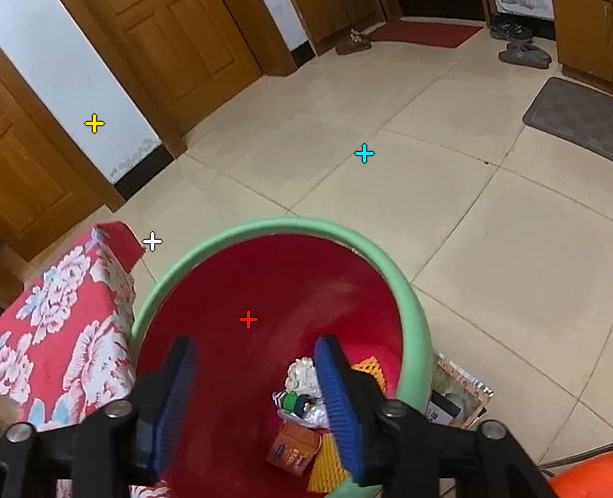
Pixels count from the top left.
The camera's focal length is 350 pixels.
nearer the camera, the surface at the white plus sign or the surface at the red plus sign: the surface at the red plus sign
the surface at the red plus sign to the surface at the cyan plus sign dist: 1.0 meters
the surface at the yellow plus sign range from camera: 1.4 meters
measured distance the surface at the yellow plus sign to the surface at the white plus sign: 0.7 meters
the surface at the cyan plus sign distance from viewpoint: 1.2 meters
